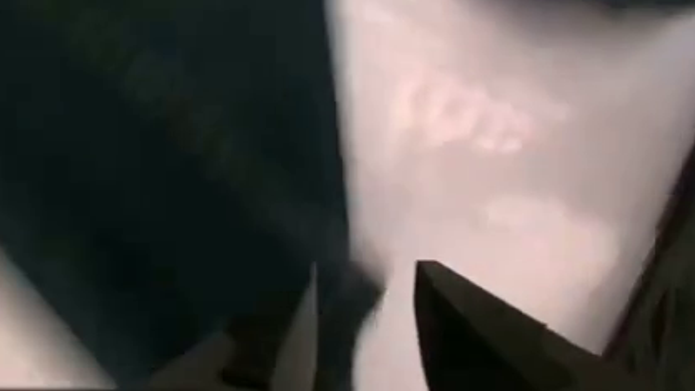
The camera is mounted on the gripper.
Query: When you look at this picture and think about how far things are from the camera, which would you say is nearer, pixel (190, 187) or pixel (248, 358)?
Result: pixel (248, 358)
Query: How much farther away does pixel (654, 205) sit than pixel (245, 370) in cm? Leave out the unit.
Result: 21.6
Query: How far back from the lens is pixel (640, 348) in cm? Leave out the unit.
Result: 25.9
